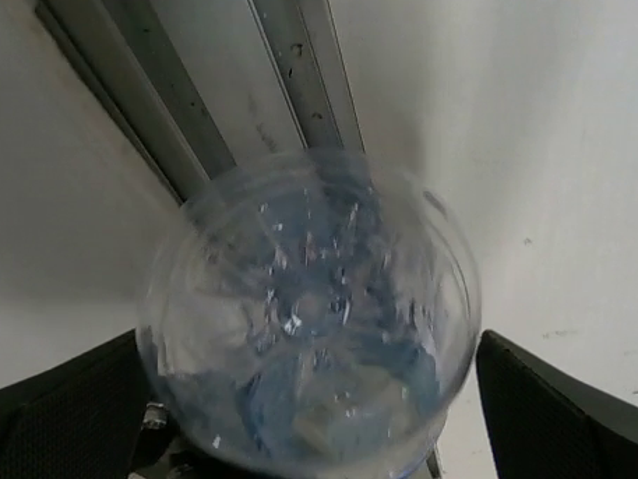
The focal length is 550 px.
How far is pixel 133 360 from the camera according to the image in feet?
0.432

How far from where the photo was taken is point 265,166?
118mm

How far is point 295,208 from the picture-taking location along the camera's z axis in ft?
0.361

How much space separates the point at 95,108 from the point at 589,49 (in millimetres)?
98

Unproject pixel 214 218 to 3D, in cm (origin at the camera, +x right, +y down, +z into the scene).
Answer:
(-2.1, -0.4, 11.4)

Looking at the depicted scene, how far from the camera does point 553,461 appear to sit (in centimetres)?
8.9

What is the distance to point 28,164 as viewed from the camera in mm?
120

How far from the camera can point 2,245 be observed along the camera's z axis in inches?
5.56

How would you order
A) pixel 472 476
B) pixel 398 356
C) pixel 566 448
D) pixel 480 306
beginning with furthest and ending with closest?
pixel 472 476, pixel 480 306, pixel 398 356, pixel 566 448

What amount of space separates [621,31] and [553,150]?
1.20 inches

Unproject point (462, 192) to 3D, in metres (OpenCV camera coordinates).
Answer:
(0.037, -0.012, 0.139)

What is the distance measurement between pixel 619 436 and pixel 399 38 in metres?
0.077

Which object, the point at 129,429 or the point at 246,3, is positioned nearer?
the point at 246,3

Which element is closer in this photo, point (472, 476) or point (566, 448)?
point (566, 448)

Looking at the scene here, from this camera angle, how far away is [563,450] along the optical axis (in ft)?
0.277

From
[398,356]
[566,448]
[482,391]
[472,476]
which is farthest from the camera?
[472,476]

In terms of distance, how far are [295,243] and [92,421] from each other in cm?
5.5

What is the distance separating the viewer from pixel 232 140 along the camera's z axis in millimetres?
121

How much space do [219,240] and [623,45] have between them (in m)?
0.089

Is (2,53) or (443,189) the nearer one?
(2,53)

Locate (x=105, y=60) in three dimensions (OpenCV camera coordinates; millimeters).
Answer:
(-39, -33, 104)

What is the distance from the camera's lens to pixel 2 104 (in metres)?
0.108

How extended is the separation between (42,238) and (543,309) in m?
0.160
